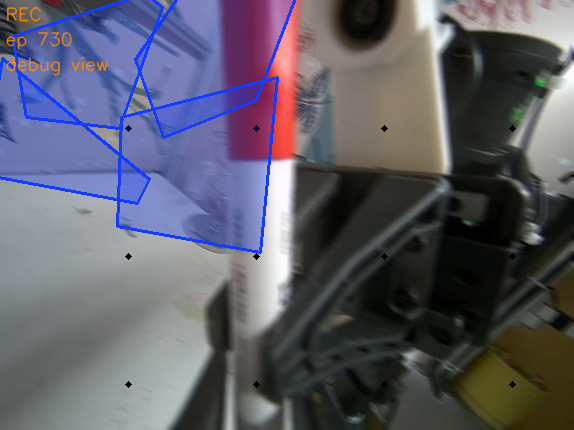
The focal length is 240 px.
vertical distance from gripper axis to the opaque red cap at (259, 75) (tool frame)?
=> Up: 8.8 centimeters.
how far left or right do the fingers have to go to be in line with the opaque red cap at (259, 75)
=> Right: 0.1 centimeters.
